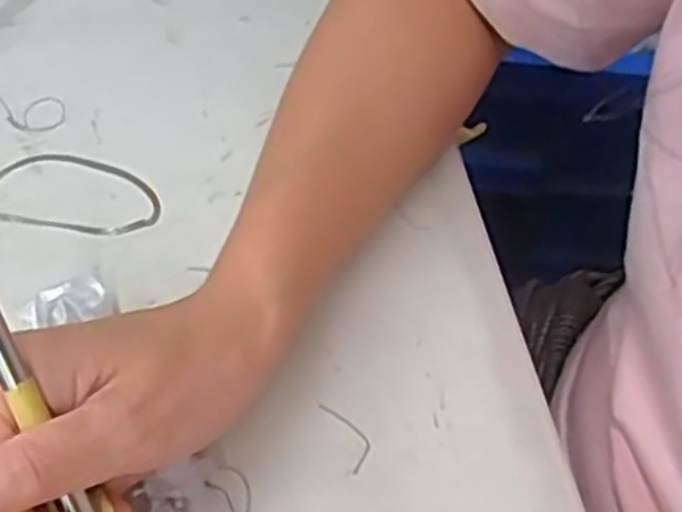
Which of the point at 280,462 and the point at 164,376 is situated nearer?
the point at 164,376

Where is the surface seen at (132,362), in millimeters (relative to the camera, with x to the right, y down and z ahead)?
(-67, 34, 285)

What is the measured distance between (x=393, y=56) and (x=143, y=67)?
0.152 metres

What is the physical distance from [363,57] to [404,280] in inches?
3.85

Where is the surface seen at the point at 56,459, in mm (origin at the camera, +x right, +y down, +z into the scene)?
(-83, 59, 258)

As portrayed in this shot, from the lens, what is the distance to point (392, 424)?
350 millimetres

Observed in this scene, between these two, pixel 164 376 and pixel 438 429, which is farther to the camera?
pixel 438 429

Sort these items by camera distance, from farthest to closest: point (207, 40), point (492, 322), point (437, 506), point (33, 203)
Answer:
point (207, 40)
point (33, 203)
point (492, 322)
point (437, 506)

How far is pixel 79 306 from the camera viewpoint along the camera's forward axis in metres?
0.365

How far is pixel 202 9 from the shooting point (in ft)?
1.639

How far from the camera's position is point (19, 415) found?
0.265 m

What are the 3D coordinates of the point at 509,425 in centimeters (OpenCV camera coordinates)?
(6.6, 6.6, 34.6)

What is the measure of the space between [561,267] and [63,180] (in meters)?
0.692

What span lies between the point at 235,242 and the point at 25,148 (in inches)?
5.92

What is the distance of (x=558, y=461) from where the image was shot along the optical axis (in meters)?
0.337

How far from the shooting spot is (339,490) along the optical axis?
335 mm

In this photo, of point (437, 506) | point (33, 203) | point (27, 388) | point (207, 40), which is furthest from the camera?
point (207, 40)

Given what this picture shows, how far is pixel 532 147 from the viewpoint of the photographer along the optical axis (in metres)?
0.936

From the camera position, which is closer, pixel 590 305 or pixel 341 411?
pixel 341 411

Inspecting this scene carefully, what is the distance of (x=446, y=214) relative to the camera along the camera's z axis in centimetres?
41.7

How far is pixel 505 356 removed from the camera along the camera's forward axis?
36.3 centimetres

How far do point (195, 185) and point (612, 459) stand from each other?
0.232m

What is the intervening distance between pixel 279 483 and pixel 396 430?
1.98 inches
